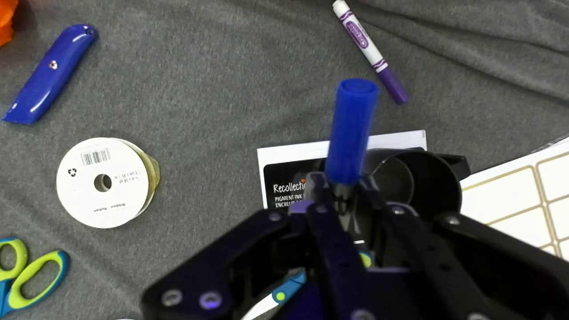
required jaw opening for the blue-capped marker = 17 mm
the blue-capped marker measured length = 51 mm
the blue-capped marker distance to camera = 147 mm
